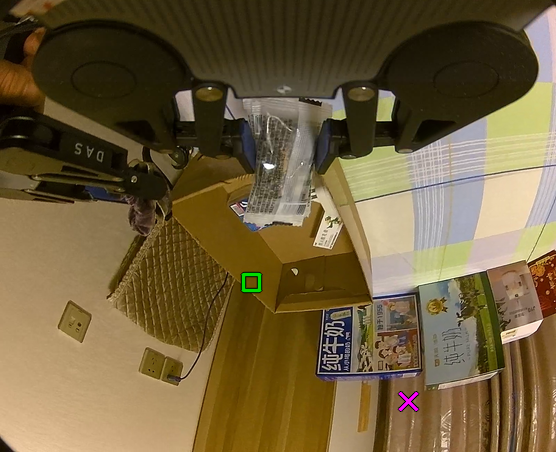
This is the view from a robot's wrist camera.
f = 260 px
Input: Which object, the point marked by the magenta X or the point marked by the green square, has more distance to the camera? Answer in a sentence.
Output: Out of the point marked by the magenta X and the point marked by the green square, the one further from the camera is the point marked by the magenta X.
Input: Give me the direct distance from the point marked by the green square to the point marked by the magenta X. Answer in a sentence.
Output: From the point marked by the green square to the point marked by the magenta X it is 1.309 metres.
